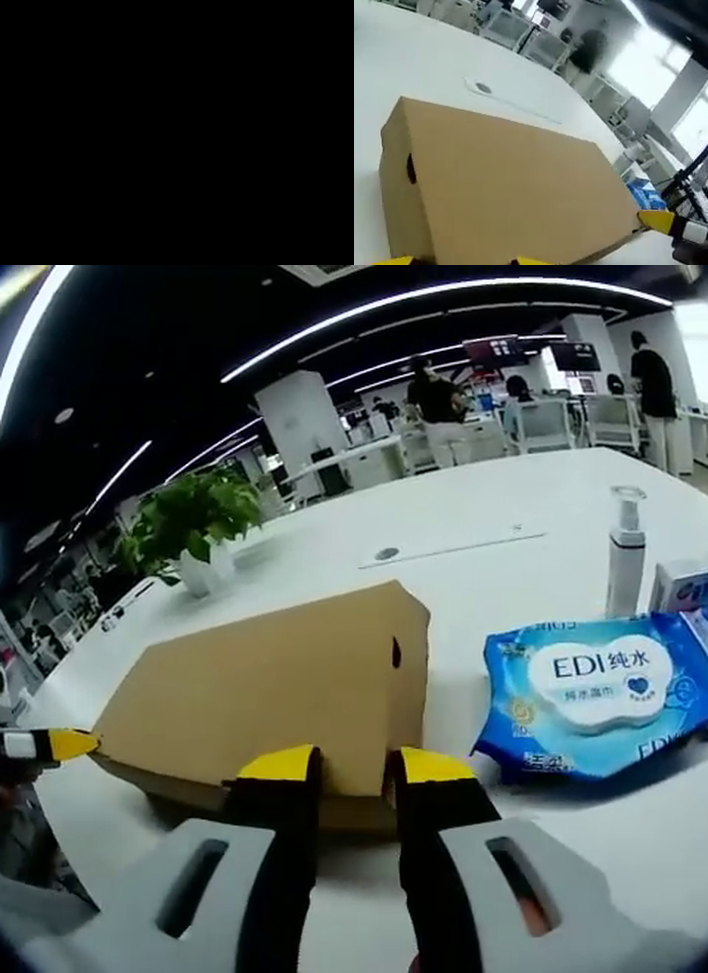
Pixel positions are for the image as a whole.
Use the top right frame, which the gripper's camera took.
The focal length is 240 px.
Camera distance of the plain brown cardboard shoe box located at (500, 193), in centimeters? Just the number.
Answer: 14.8
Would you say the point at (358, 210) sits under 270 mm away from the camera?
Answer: yes
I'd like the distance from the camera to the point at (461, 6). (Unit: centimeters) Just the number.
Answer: 257.2
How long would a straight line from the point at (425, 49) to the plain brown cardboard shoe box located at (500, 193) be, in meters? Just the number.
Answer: 0.527
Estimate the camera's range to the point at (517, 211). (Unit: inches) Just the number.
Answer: 5.7
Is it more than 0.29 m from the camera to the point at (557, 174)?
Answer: no
